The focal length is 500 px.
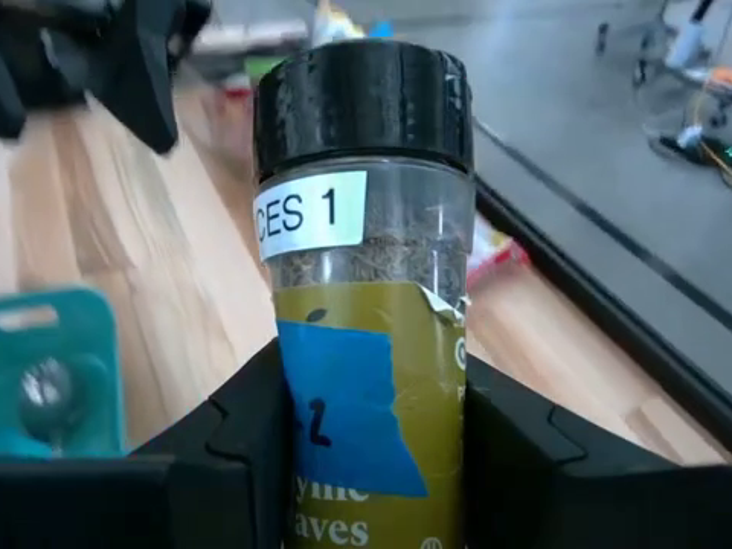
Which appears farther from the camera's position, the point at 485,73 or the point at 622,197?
the point at 485,73

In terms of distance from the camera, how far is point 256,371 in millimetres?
84

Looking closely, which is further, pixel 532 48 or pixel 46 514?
pixel 532 48

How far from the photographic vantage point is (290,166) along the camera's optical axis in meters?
0.083

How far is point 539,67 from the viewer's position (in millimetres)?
3313

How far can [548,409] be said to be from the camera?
0.074 m

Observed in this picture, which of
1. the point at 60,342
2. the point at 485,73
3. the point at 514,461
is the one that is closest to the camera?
the point at 514,461

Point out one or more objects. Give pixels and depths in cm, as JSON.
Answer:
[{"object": "spice jar", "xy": [363, 261], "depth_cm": 7.9}]

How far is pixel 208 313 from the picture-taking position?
358 millimetres

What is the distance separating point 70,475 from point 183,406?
11.65 inches

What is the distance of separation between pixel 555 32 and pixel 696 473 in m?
4.401

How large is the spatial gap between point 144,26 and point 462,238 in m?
0.190

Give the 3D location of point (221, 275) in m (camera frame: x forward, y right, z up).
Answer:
(0.386, -0.115, -0.001)

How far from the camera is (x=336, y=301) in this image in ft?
0.258

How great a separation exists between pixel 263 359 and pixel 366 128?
4.4 centimetres

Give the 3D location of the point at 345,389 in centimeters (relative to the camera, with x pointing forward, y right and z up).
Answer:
(7.8, -0.3, -1.8)

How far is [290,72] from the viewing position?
0.083 metres

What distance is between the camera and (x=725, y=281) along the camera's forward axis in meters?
1.951
